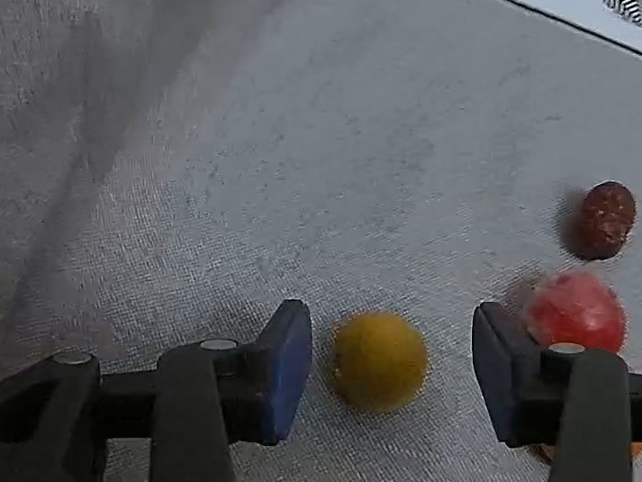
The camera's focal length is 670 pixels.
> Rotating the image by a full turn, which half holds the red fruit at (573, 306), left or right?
right
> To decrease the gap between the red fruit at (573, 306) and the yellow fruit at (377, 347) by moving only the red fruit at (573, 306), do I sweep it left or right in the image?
left
